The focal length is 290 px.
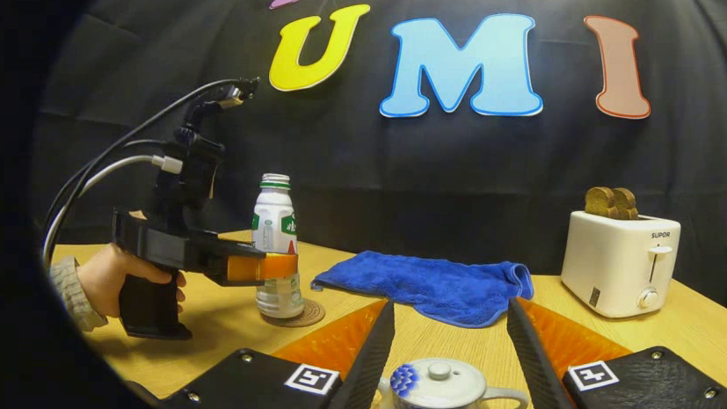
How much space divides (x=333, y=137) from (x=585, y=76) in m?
0.634

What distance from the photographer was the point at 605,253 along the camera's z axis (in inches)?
11.08

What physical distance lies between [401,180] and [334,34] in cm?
51.2

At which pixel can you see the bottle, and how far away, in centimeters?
(278, 248), 30.6 centimeters

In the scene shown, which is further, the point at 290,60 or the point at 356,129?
the point at 290,60

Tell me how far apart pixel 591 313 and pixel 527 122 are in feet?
1.477

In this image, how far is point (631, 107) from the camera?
15.01 inches

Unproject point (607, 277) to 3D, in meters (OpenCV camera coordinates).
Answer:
(0.323, 0.128, 0.267)

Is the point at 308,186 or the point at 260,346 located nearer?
the point at 260,346

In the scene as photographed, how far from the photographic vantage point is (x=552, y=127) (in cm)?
47.3

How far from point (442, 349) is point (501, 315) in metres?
0.133

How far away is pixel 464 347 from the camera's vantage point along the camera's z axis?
0.281 metres

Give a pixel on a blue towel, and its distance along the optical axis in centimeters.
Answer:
[430, 285], 43.9 centimeters

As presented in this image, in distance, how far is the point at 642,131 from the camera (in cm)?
37.8

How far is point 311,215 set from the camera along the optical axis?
735 millimetres

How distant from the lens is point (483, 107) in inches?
20.67

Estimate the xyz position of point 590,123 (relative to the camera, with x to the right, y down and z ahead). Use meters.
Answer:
(0.480, -0.198, 0.435)

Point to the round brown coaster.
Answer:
(304, 318)

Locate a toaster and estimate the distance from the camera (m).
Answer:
(620,264), 0.246 m

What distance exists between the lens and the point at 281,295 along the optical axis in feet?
1.030

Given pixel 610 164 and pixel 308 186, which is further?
pixel 308 186
